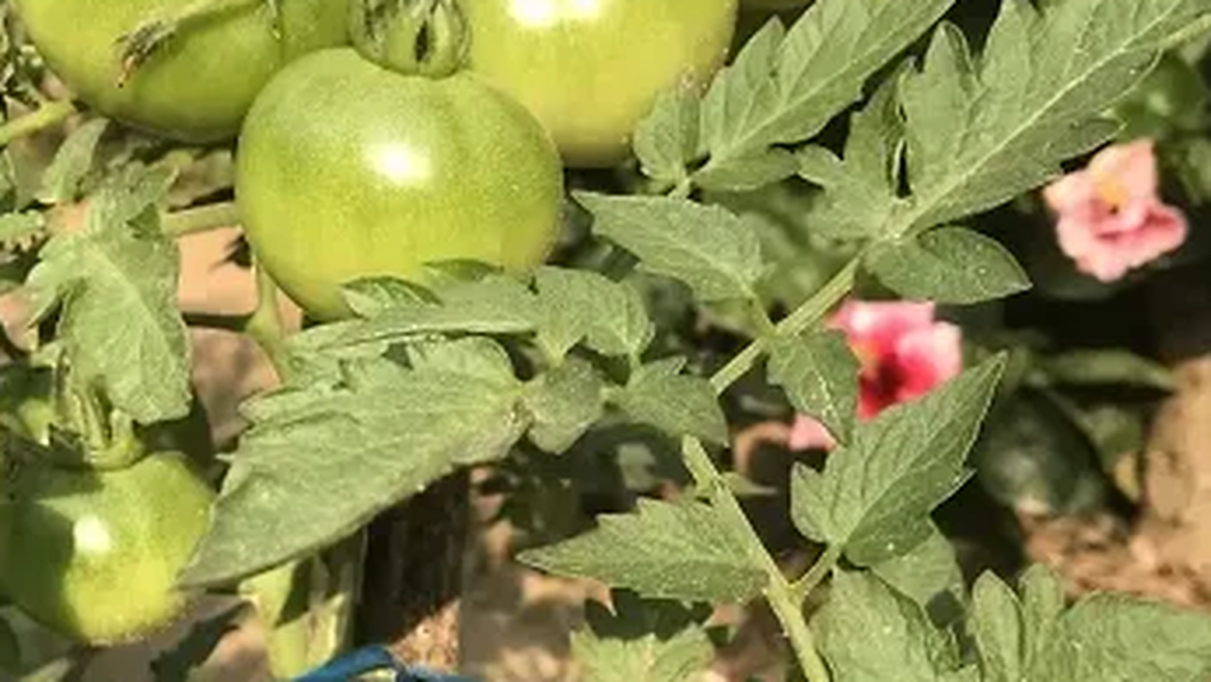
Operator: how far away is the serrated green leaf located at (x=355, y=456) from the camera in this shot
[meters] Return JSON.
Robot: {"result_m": 0.491}
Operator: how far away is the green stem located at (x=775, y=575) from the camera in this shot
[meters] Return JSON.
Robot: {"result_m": 0.543}
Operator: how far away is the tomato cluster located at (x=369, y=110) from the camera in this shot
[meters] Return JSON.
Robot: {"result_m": 0.548}
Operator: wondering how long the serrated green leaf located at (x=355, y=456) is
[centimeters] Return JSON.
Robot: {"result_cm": 6.6}
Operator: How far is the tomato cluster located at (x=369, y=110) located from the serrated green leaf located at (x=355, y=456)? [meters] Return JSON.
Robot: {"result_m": 0.085}
